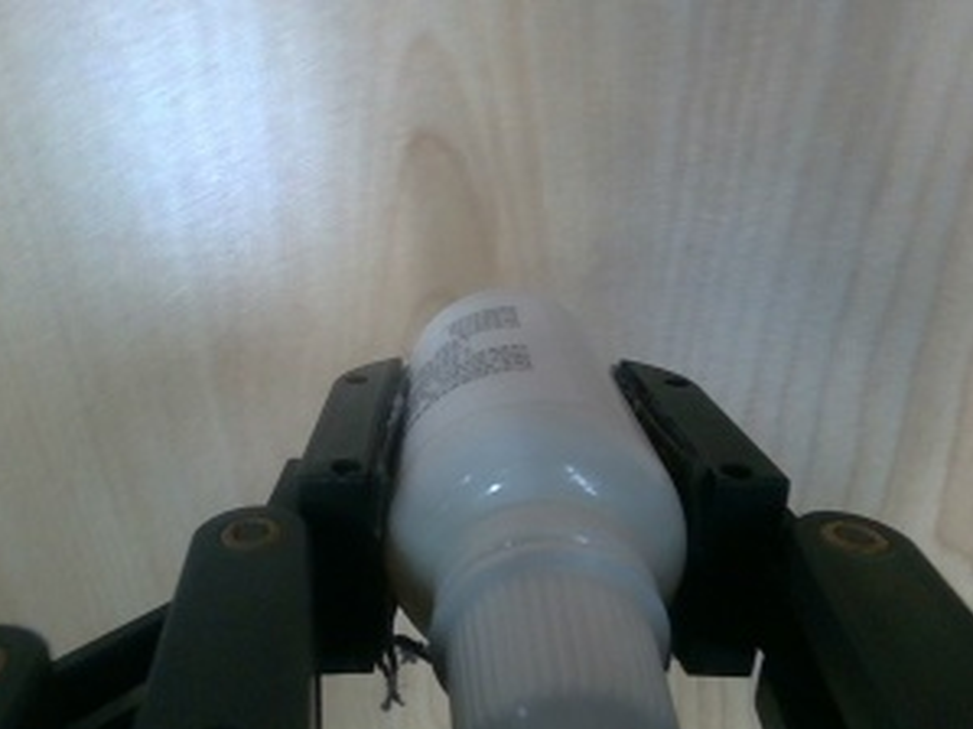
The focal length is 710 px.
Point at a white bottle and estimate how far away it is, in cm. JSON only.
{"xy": [538, 512], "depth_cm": 6.9}
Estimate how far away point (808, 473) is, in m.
0.16
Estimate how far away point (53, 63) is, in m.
0.12
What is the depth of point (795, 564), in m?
0.07
